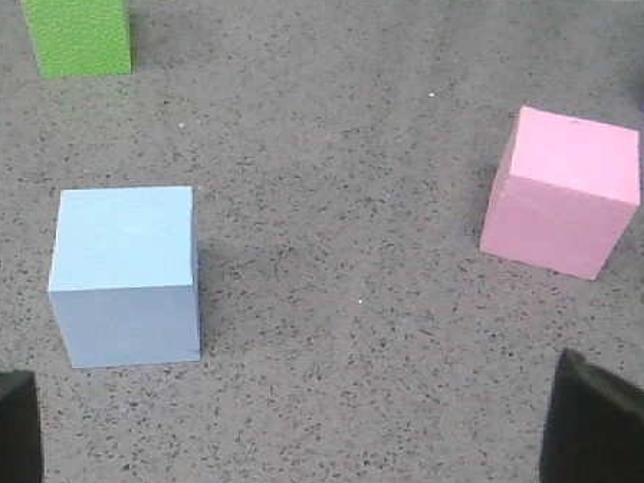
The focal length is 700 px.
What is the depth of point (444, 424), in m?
0.326
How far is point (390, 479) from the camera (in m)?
0.307
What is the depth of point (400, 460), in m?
0.313
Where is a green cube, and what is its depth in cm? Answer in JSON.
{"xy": [75, 5], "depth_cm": 45.1}
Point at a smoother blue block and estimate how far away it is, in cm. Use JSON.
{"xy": [122, 285], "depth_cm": 29.5}
